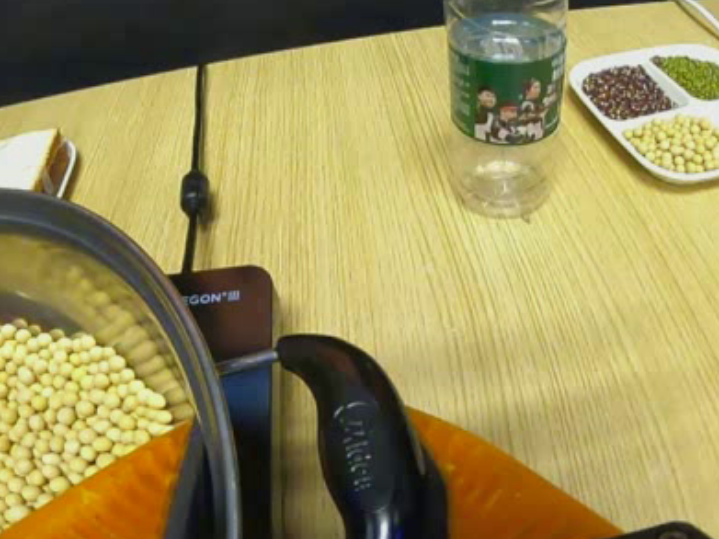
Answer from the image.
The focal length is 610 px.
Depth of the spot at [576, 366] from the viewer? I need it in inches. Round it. Depth: 10 inches.
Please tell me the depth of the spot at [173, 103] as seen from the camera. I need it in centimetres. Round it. It's about 47 centimetres away.
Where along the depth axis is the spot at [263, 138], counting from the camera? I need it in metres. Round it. Depth: 0.42 metres.
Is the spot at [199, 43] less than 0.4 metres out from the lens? no
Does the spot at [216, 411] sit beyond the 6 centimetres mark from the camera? yes
